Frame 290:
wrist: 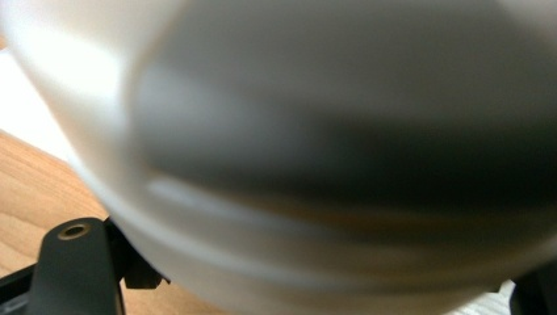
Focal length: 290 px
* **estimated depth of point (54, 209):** 16.2 cm.
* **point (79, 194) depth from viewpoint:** 16.8 cm.
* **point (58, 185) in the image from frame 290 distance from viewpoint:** 17.2 cm.
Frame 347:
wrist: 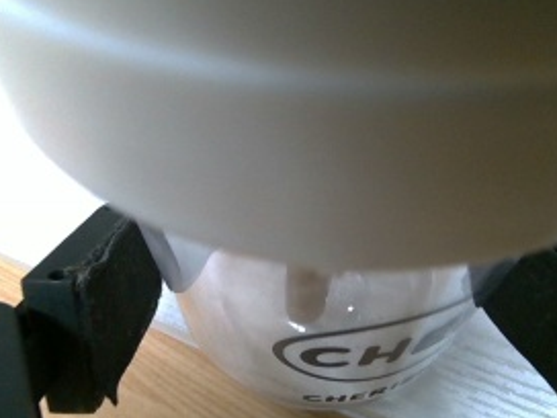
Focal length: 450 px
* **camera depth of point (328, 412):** 12.3 cm.
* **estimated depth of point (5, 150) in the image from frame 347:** 16.8 cm.
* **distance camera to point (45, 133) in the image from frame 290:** 19.1 cm.
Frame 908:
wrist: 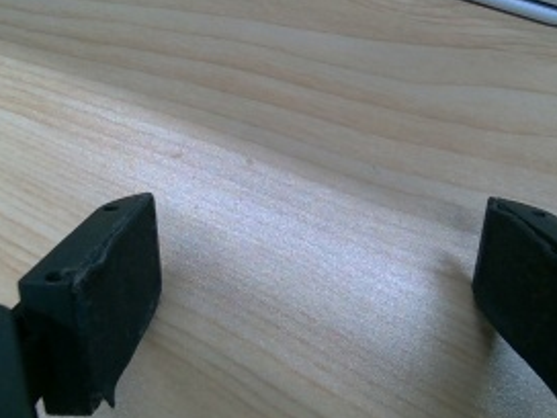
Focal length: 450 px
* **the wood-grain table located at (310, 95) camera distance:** 13.1 cm.
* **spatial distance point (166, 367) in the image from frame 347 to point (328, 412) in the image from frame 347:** 4.9 cm.
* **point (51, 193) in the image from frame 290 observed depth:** 16.9 cm.
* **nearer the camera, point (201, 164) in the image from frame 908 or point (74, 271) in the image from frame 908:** Point (74, 271) in the image from frame 908.
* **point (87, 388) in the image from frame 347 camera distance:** 7.0 cm.
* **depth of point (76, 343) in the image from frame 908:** 6.3 cm.
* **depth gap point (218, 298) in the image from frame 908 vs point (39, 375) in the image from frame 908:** 3.9 cm.
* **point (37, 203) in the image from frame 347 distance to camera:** 15.3 cm.
